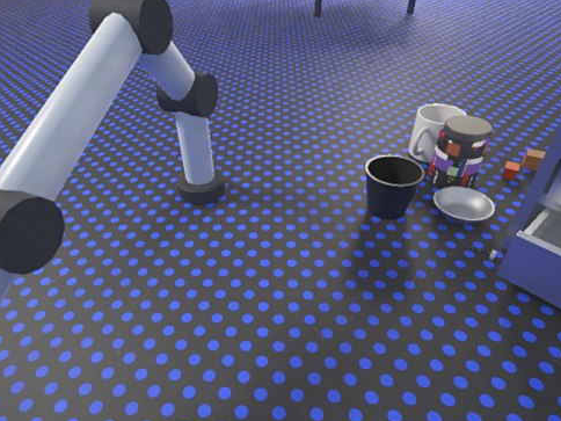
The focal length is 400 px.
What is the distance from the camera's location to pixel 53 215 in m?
0.337

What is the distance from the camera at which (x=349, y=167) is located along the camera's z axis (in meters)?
0.819

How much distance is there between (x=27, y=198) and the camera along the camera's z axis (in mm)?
309

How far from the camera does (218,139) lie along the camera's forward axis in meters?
0.911

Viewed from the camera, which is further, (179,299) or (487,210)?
(487,210)

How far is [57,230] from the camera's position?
1.130 ft

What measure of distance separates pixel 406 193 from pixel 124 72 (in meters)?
0.441

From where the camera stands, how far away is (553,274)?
1.698 feet

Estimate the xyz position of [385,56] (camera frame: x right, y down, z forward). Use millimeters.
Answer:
(331, -493, 1331)

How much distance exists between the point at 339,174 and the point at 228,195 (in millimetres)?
221

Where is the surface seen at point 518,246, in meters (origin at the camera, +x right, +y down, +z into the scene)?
(0.299, 0.046, 0.534)

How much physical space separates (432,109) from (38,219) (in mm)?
765

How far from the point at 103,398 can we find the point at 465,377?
414 millimetres

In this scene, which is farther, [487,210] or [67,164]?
[487,210]

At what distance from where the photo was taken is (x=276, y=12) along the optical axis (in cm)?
181.4

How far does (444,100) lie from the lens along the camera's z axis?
3.488 ft
